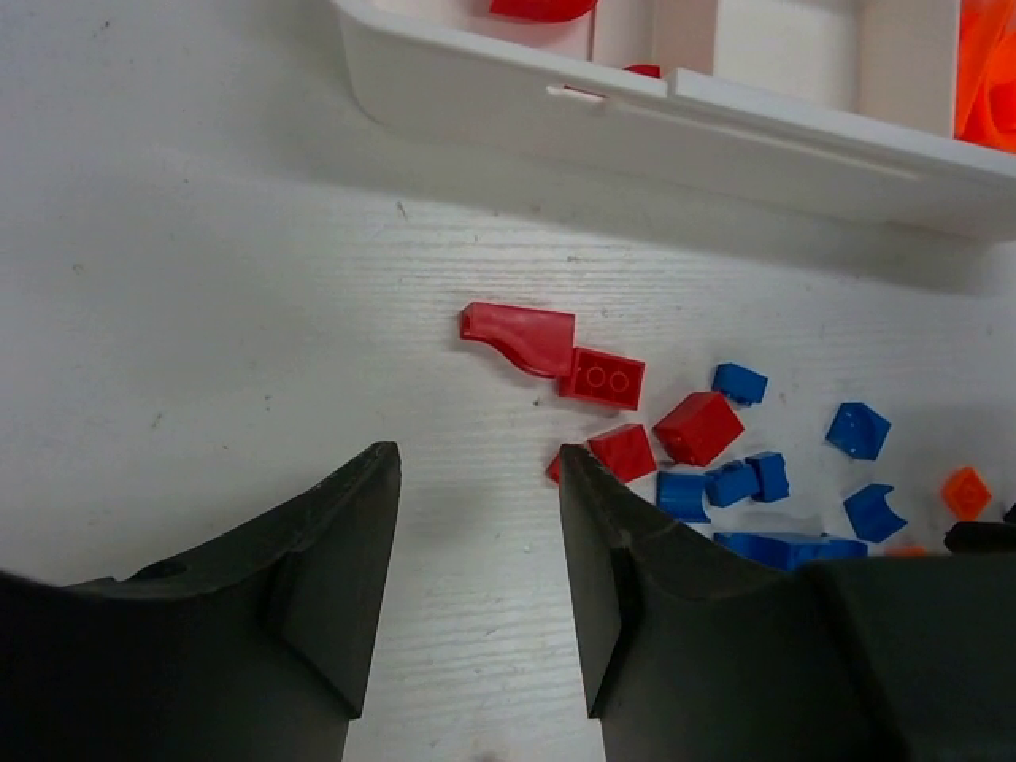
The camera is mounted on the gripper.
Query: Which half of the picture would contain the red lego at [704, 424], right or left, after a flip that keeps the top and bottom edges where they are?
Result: left
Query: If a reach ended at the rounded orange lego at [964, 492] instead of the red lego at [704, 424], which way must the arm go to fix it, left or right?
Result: left
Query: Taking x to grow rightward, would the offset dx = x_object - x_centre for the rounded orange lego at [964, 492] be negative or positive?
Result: positive
